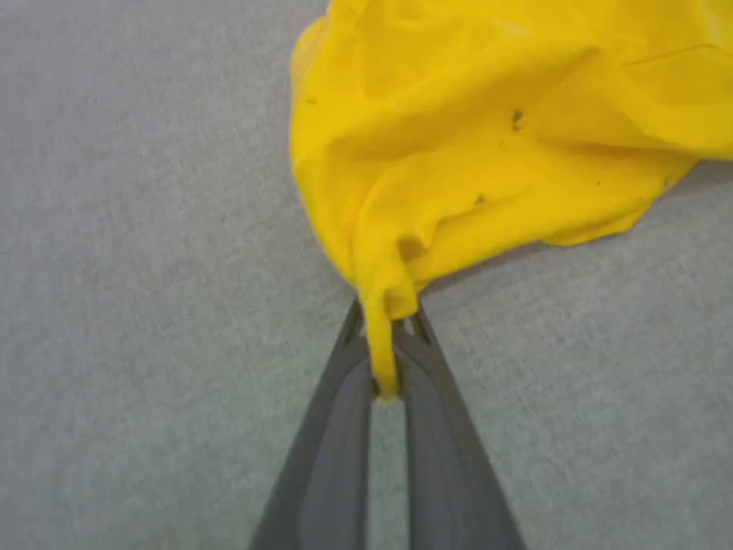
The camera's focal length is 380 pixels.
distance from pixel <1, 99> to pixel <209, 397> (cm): 21.5
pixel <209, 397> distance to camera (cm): 12.4
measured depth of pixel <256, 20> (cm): 17.4
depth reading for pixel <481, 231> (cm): 11.4
